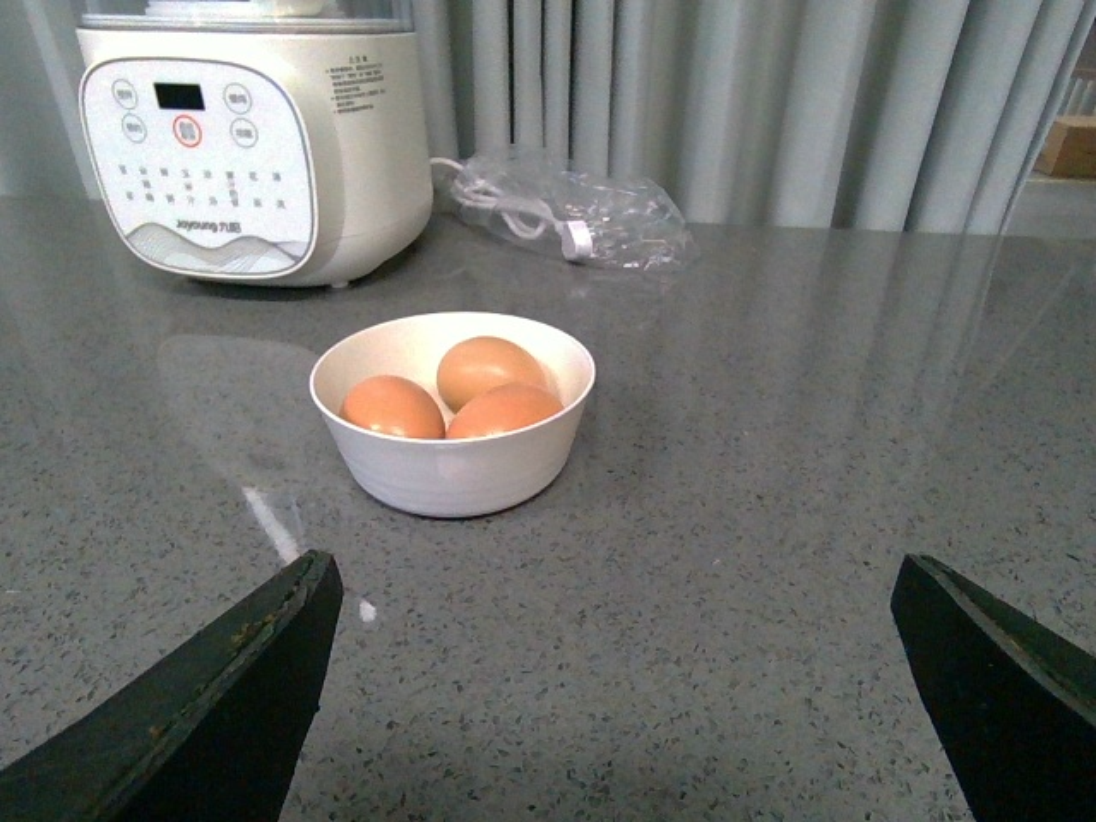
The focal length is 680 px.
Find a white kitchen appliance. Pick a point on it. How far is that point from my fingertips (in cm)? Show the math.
Where the fingertips would meet: pixel (602, 572), depth ≈ 10.0 cm
White kitchen appliance: pixel (257, 129), depth ≈ 40.4 cm
Ahead = object depth - fingertip depth = 40.4 - 10.0 = 30.4 cm
Right of the fingertips ≈ -18.2 cm
Down from the fingertips ≈ -19.6 cm
Distance = sqrt(ahead^2 + right^2 + down^2) = sqrt(30.4^2 + (-18.2)^2 + (-19.6)^2) = 40.5 cm
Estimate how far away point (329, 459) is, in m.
0.31
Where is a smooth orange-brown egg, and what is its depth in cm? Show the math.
Position in the image: (386, 403)
Opposite edges: (347, 396), (441, 415)
Size in pixels = sqrt((441 - 347)^2 + (415 - 396)^2) = 96 px
Physical size ≈ 3.9 cm
Distance from the camera = focal length * physical size / size in pixels = 680 * 3.9 / 96 = 27.6 cm
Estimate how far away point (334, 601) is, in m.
0.10
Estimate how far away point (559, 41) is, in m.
0.61
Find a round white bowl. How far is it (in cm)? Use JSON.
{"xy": [432, 478], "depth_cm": 25.3}
